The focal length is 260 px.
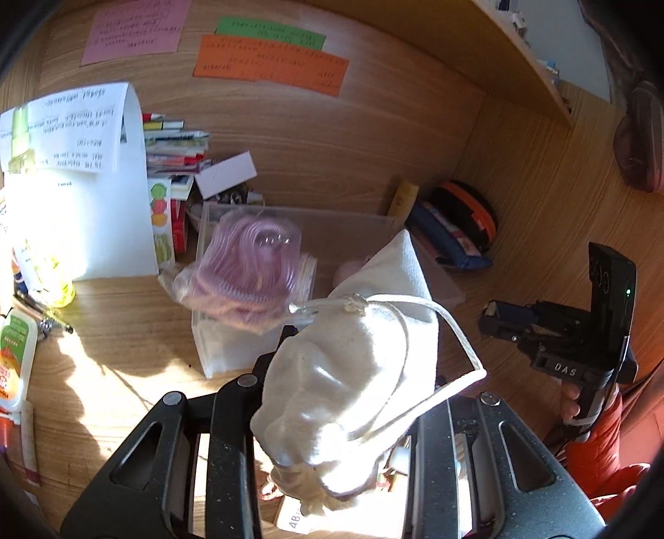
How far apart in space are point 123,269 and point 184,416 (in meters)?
0.250

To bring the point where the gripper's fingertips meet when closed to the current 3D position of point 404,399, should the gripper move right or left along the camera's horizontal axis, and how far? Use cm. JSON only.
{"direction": "right", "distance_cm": 2.1}

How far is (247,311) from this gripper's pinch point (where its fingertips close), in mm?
50

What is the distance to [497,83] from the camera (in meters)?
0.280

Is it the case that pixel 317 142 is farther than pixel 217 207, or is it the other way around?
pixel 317 142

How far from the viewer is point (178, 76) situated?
0.666ft

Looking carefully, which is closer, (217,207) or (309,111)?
(217,207)

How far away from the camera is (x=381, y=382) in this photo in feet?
0.210

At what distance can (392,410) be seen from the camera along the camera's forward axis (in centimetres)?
6.4

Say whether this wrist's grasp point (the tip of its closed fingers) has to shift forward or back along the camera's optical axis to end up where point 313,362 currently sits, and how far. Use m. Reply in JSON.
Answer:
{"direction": "back", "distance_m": 0.061}

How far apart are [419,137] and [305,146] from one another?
0.218 m

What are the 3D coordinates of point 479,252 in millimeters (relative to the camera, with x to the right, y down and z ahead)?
(276, -29, 420)

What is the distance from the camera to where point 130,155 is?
15.1 centimetres

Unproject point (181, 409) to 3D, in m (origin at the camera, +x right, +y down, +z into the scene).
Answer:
(-0.048, 0.045, 0.061)

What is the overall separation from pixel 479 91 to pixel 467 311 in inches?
17.21

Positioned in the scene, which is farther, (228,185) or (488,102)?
(488,102)

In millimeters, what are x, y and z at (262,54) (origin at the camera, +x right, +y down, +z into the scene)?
(-89, -271, 229)

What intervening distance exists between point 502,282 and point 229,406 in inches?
19.71

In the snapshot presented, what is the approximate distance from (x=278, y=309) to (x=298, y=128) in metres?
0.285

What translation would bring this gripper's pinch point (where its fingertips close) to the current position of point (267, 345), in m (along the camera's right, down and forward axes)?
(-0.047, 0.023, 0.047)

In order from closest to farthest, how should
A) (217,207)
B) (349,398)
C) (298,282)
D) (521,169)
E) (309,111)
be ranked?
(349,398) → (298,282) → (217,207) → (309,111) → (521,169)

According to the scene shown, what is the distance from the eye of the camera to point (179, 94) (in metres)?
0.221

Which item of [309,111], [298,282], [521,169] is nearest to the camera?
[298,282]

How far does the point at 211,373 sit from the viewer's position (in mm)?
183

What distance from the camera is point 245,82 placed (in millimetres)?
250

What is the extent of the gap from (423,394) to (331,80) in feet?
1.238

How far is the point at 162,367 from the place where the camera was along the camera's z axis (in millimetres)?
171
